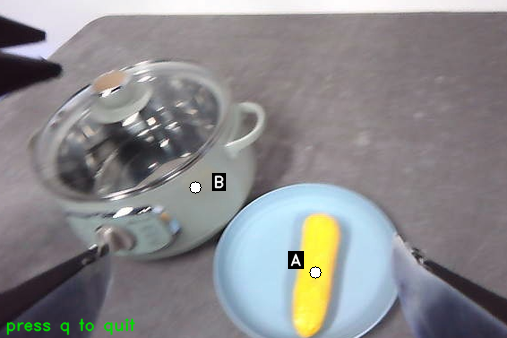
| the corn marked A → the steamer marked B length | 149 millimetres |
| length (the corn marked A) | 129 millimetres |
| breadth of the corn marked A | 37 millimetres |
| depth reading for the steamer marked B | 421 millimetres |
